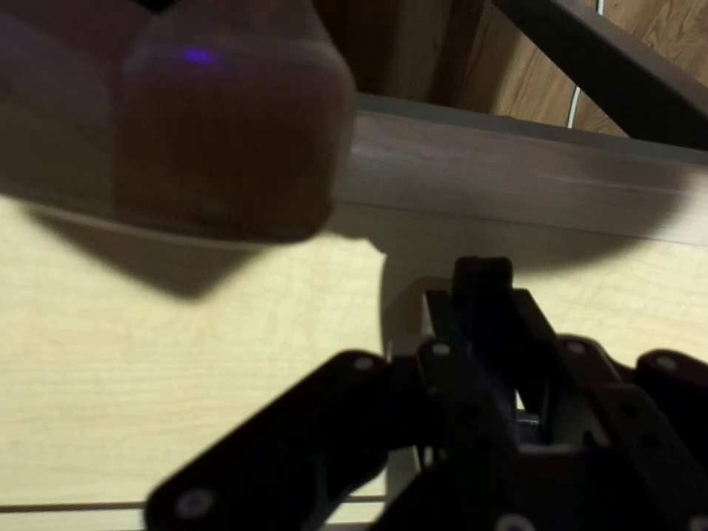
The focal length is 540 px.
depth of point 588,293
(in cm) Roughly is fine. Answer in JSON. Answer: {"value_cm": 25}
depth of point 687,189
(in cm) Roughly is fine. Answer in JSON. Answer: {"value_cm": 22}
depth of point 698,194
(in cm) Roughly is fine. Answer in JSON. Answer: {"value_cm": 22}
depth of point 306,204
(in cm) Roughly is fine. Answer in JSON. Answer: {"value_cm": 9}
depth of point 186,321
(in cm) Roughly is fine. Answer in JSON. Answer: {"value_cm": 23}
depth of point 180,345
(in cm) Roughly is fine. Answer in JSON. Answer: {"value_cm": 24}
